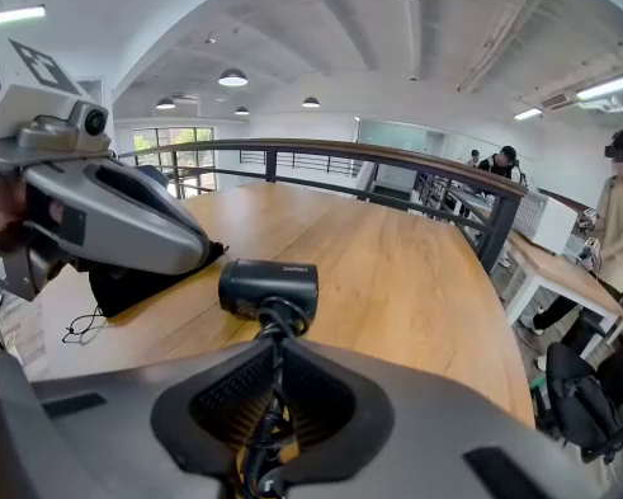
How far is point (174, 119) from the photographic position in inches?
159.96

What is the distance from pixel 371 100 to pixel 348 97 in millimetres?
698

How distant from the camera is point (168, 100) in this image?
10.366 feet

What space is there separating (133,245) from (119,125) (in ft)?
21.239

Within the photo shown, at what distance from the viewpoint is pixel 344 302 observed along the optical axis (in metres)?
0.285

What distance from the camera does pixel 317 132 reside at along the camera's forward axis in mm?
5921

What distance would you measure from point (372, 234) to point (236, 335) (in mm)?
430

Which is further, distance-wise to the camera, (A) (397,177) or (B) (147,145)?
(A) (397,177)

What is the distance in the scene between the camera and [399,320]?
266 mm

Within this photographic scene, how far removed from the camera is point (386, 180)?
6388mm

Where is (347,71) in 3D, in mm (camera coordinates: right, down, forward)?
(1222, -5100, 4357)

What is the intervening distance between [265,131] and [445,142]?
613.3 cm

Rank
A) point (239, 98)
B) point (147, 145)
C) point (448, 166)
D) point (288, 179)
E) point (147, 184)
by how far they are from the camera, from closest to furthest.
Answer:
point (147, 184) → point (448, 166) → point (288, 179) → point (147, 145) → point (239, 98)

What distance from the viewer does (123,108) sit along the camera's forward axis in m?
2.714

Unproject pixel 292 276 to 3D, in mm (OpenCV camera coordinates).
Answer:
(-21, 30, 213)

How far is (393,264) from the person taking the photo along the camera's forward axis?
397mm

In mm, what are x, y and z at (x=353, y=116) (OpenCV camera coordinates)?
(1437, -4155, 5307)

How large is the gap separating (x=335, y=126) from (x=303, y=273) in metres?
6.859

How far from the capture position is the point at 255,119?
6.020m

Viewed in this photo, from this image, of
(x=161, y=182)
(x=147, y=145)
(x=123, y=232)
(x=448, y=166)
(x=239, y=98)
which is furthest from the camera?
(x=239, y=98)

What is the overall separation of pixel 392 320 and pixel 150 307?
347 mm

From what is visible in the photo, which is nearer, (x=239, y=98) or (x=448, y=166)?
(x=448, y=166)

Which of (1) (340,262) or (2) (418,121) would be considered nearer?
(1) (340,262)
